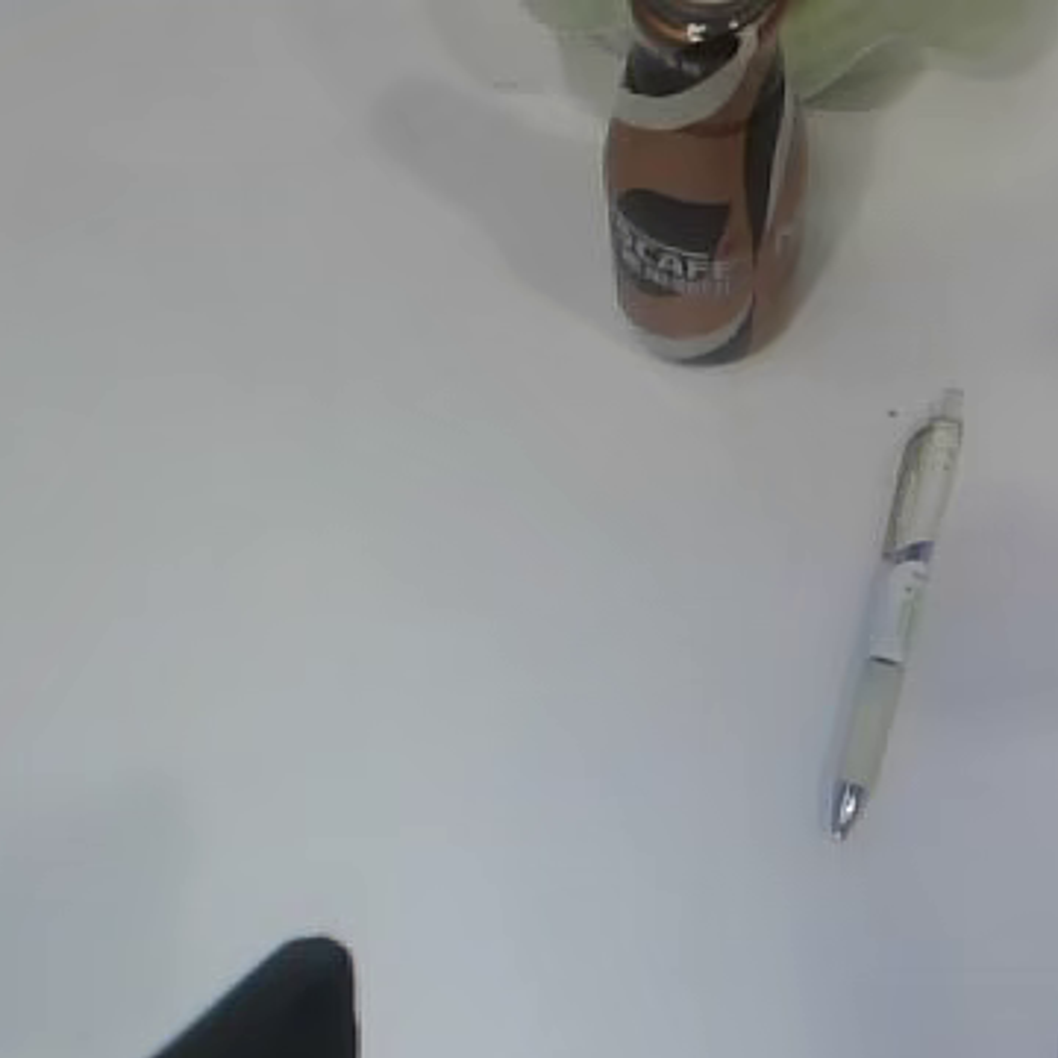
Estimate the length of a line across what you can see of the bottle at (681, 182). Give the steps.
Actual span ≈ 5.4 cm
Edges: (606, 182), (803, 182)
Apparent span = 803 − 606 = 197 px
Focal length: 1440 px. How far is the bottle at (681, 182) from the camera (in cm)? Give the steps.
Depth = focal length × actual span / apparent span = 1440 × 5.4 / 197 = 39.5 cm
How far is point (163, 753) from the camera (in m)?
0.425
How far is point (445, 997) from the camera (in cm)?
40.2
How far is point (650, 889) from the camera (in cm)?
41.1
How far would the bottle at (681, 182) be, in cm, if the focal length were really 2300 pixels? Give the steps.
Depth = focal length × actual span / apparent span = 2300 × 5.4 / 197 = 63.0 cm
